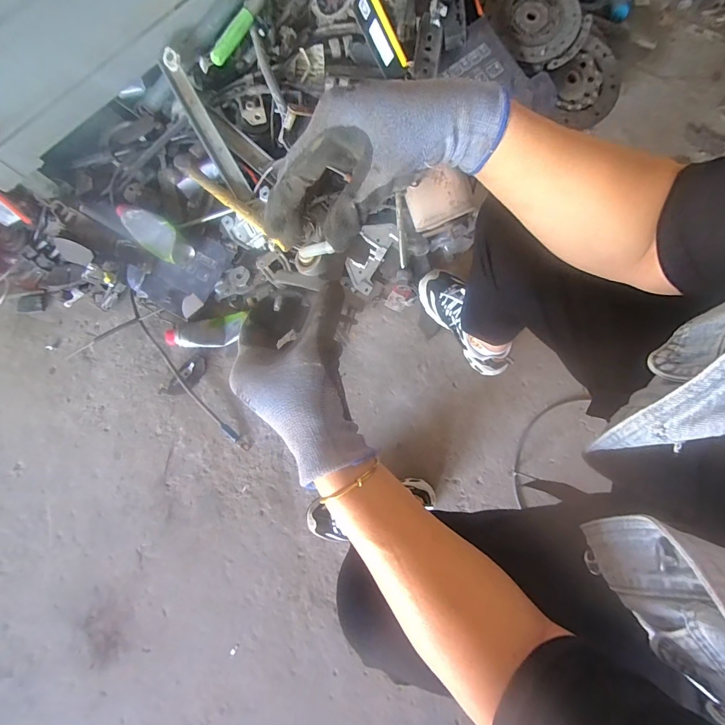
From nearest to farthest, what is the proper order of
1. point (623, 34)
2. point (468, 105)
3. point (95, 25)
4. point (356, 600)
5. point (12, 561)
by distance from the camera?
point (468, 105) < point (356, 600) < point (95, 25) < point (12, 561) < point (623, 34)

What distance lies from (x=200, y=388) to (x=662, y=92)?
1.346m

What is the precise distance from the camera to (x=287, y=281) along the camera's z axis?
11.27 inches

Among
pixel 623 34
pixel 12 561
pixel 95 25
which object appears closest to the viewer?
pixel 95 25

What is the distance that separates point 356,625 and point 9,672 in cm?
86.5

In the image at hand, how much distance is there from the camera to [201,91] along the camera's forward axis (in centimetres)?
82.5

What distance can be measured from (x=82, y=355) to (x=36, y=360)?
0.351ft

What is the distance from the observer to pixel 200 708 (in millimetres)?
728

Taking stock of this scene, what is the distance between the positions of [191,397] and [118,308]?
0.279 meters

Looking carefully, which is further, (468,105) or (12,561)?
(12,561)

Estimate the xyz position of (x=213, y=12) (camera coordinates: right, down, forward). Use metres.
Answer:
(-0.321, -0.754, 0.783)

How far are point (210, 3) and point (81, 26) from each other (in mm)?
260

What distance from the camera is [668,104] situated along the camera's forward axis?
91.5 cm

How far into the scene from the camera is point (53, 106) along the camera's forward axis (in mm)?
726

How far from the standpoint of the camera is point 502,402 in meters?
0.811

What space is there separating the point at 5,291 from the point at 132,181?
0.398 metres

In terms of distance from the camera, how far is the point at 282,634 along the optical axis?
2.451ft

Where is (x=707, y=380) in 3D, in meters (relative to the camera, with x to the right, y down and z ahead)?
(0.179, 0.009, 0.188)

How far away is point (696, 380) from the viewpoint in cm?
19.3

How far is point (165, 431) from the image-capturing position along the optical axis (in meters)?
0.812

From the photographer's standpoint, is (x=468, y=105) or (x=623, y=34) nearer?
(x=468, y=105)

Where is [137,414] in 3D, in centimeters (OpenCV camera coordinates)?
(-50.8, 11.8, 82.1)
